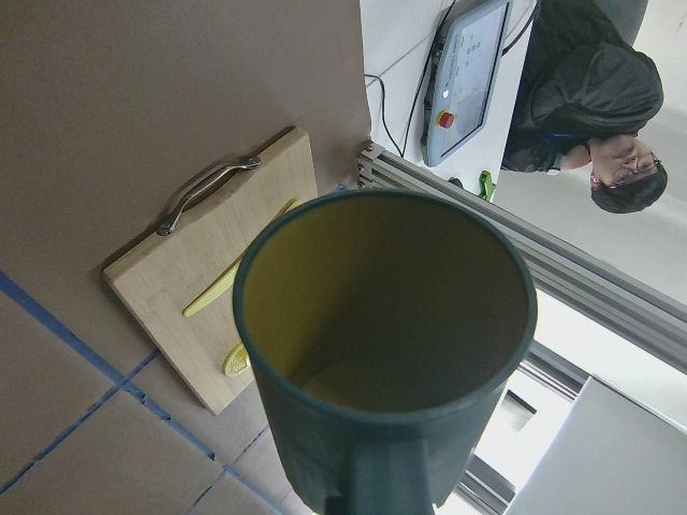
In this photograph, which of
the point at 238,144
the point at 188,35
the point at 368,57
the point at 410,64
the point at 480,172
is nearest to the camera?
the point at 188,35

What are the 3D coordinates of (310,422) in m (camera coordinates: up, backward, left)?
(-0.038, -0.116, 0.008)

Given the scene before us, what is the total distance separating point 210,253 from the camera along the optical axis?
49.3 centimetres

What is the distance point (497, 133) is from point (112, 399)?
3.755 ft

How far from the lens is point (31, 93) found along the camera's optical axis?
1.006 ft

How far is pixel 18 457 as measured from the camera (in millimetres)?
455

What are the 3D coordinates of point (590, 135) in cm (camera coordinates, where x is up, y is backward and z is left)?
(37.8, -151.0, -74.8)

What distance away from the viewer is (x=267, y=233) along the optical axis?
146mm

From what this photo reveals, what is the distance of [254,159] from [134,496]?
0.476 metres

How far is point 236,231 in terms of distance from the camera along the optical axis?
0.505m

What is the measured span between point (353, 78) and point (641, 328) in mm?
396

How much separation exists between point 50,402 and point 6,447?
50 millimetres

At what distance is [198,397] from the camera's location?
63.0cm

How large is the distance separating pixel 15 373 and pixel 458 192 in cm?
47.0

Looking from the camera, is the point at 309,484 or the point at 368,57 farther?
the point at 368,57

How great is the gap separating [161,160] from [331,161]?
0.767 ft

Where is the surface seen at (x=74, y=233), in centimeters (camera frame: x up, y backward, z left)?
(2.1, -38.1, 20.6)

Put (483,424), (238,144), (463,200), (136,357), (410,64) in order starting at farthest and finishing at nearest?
(410,64)
(463,200)
(136,357)
(238,144)
(483,424)

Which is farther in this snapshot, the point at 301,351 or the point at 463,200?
the point at 463,200

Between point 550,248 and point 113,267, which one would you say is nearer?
point 113,267

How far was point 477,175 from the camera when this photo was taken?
1.373 m

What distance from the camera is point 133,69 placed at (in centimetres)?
34.9

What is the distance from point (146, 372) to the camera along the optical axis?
534 mm
